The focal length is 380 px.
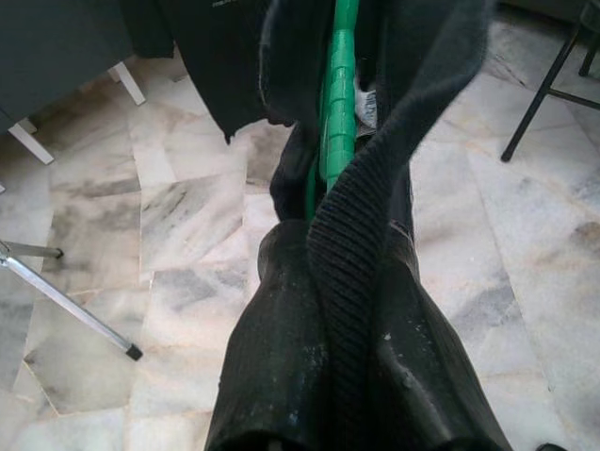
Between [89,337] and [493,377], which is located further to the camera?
[89,337]

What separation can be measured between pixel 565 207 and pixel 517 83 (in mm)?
443

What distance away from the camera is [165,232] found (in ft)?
3.58

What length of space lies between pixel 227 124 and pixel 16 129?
715mm

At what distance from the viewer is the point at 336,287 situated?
60 mm

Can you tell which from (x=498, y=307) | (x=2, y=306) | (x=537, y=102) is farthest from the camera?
(x=2, y=306)

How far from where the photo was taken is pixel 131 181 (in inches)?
49.06

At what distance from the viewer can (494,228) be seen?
0.90 metres

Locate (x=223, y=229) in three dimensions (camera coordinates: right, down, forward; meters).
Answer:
(-0.209, 0.013, 1.054)

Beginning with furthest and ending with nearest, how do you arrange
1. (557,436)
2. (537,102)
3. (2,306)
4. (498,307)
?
(2,306) → (537,102) → (498,307) → (557,436)

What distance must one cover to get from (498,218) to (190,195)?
85.0 cm

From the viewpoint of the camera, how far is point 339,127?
0.358 feet

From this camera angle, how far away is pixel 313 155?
12.1cm

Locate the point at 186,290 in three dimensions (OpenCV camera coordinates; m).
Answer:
(-0.289, 0.166, 0.967)

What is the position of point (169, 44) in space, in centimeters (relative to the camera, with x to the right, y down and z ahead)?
(-30.6, -42.2, 88.8)

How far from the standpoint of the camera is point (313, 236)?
0.210ft

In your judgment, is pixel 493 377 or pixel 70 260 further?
pixel 70 260

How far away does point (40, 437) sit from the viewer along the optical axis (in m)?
0.83

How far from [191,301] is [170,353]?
13.0 cm

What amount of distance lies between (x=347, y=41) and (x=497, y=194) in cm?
95.2

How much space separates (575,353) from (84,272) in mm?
1197

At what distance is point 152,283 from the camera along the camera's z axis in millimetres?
999

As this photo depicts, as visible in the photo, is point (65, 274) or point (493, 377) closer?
point (493, 377)
